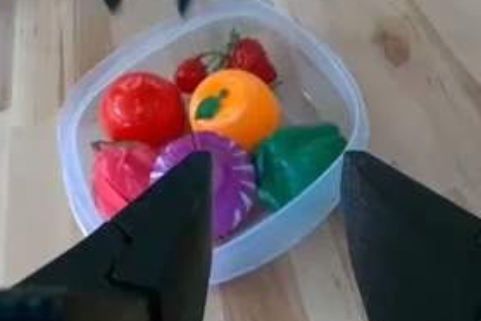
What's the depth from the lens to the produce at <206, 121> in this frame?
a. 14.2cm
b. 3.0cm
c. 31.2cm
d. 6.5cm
c
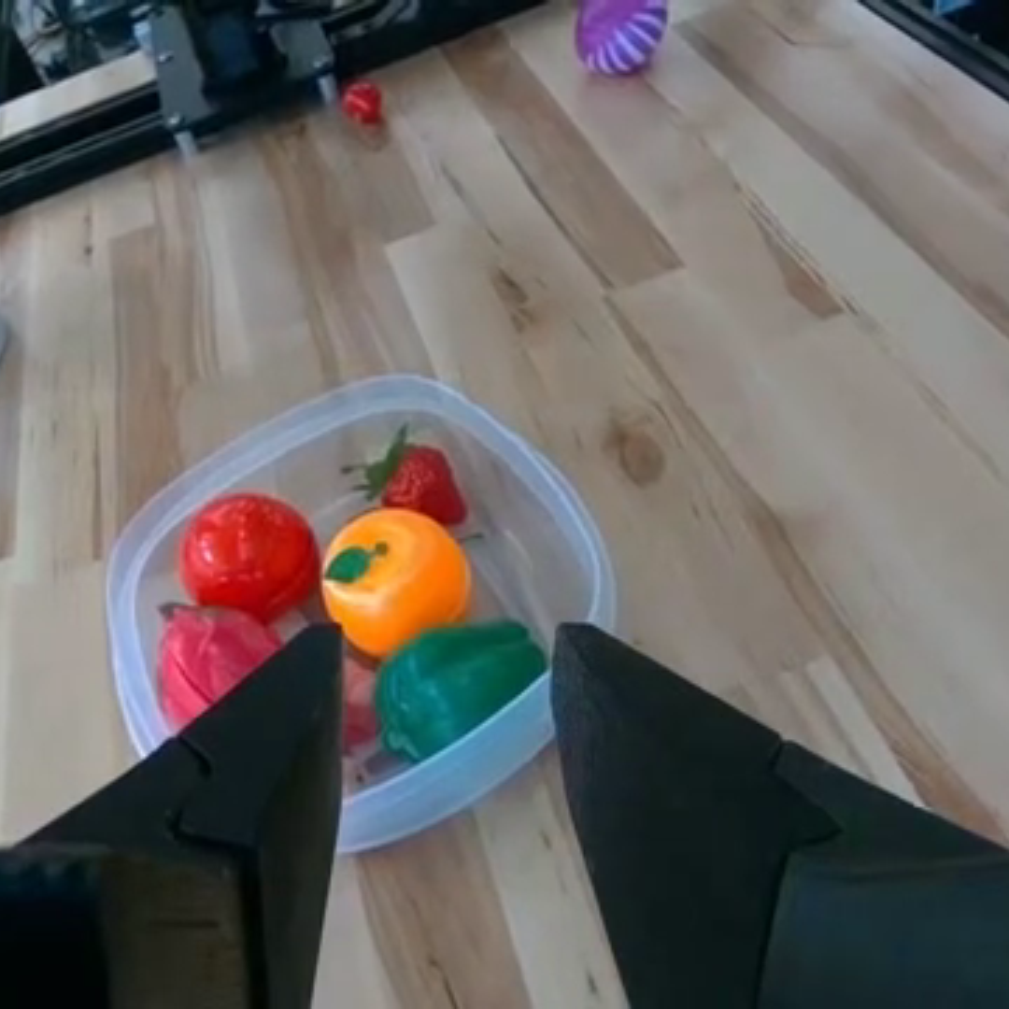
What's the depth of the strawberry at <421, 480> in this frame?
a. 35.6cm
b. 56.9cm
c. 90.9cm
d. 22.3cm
a
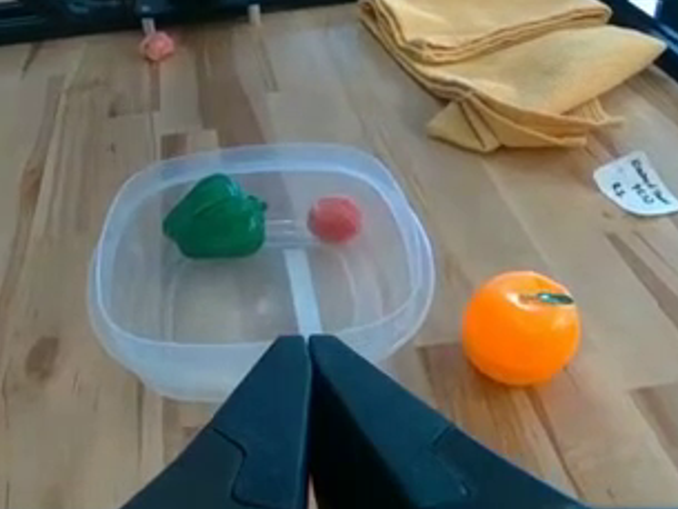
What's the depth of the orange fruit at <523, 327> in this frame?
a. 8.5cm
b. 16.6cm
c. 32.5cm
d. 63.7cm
c
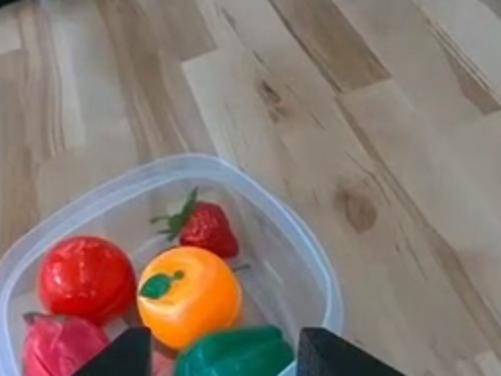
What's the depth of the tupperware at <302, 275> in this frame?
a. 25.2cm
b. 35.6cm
b
